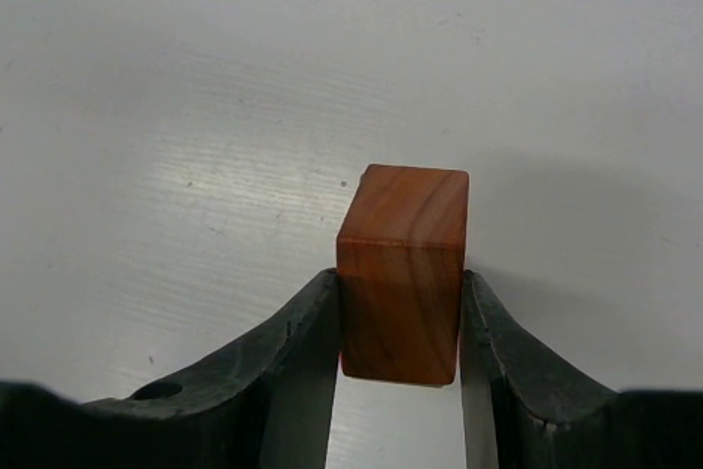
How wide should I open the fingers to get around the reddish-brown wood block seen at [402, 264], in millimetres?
approximately 29 millimetres

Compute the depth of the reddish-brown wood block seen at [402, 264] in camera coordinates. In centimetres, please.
approximately 13.6 centimetres

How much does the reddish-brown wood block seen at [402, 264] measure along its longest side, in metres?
approximately 0.058 metres

